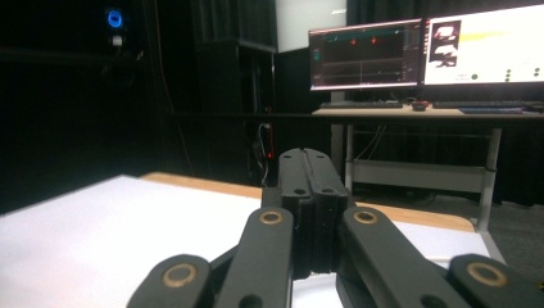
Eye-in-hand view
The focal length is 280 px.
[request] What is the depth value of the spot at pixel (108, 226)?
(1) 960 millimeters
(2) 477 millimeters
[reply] (2) 477 millimeters
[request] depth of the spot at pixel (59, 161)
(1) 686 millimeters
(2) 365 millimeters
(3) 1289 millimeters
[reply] (3) 1289 millimeters
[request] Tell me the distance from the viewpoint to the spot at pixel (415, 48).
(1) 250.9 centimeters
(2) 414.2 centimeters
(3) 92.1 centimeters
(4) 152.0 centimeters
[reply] (4) 152.0 centimeters
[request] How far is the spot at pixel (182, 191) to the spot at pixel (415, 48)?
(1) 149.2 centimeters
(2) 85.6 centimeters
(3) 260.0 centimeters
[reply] (1) 149.2 centimeters
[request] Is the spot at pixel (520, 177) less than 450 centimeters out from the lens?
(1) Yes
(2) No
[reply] (1) Yes
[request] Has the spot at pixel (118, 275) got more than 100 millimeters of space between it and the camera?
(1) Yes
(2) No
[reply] (1) Yes
